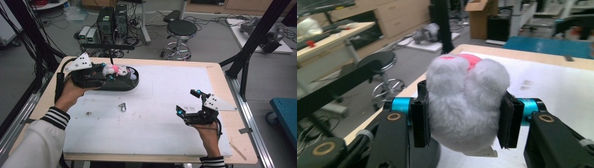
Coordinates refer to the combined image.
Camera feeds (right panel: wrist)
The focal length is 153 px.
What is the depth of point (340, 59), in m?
1.66
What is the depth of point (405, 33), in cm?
299.4
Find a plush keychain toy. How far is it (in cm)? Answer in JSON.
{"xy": [468, 105], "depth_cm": 7.9}
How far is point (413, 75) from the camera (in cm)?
181.1
